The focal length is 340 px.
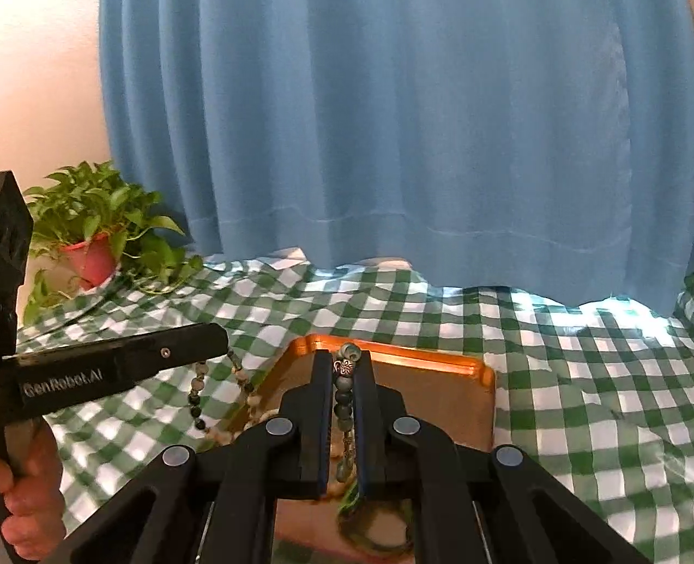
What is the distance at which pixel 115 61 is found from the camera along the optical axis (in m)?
0.57

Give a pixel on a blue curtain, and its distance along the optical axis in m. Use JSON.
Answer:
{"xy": [399, 94], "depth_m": 0.449}

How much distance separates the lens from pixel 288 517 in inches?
8.89

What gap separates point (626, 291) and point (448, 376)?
1.085ft

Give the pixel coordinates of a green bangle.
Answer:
(377,531)

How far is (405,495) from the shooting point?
6.3 cm

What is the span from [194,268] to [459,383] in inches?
21.75

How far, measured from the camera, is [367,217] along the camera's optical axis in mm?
574

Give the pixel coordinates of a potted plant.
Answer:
[91,241]

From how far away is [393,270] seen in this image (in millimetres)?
604

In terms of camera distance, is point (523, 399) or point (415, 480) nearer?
point (415, 480)

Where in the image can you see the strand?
[197,394]

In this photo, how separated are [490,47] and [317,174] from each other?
1.091ft

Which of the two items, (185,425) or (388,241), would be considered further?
(388,241)

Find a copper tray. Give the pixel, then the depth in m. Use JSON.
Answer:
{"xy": [432, 399], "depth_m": 0.342}

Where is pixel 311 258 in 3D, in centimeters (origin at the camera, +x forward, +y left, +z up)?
(62.3, 6.7, 4.5)

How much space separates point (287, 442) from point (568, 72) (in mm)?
475

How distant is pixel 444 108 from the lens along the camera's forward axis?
384 millimetres

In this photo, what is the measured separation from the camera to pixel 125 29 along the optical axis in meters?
0.48

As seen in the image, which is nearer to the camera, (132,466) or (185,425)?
(132,466)

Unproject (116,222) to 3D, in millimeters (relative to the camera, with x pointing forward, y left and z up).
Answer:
(533, 446, 113)

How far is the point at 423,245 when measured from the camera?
51.7cm
